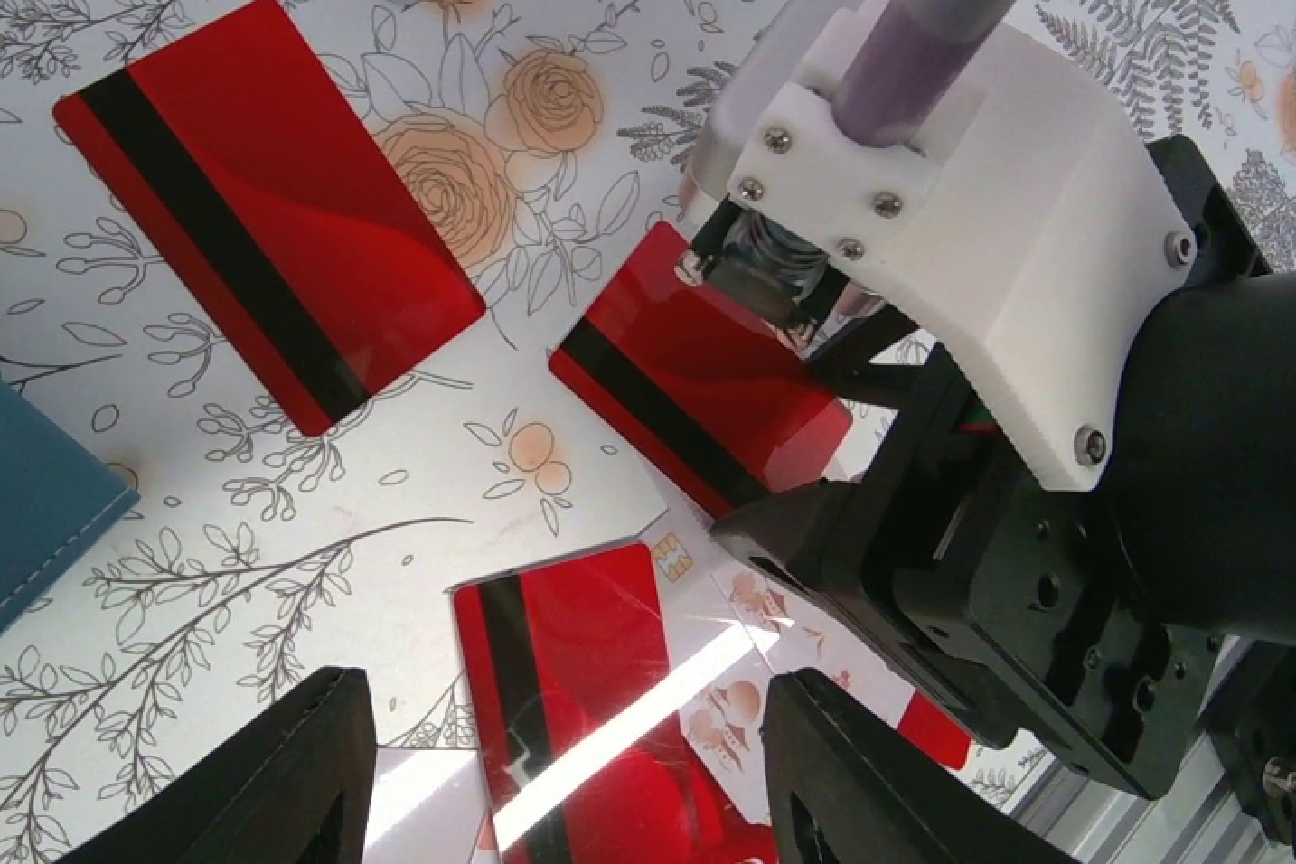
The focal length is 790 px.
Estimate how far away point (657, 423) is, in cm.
21.1
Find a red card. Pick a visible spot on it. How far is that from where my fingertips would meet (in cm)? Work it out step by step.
Where the fingertips would meet: pixel (573, 711), depth ≈ 9.5 cm
Red card: pixel (226, 145), depth ≈ 17.0 cm
Forward = object depth - fingertip depth = 17.0 - 9.5 = 7.5 cm
Right of the fingertips ≈ -7.4 cm
Down from the fingertips ≈ -9.6 cm
Straight-line distance = √(forward² + right² + down²) = √(7.5² + (-7.4)² + (-9.6)²) = 14.3 cm
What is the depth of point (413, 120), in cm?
18.6
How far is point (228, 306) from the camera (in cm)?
17.0
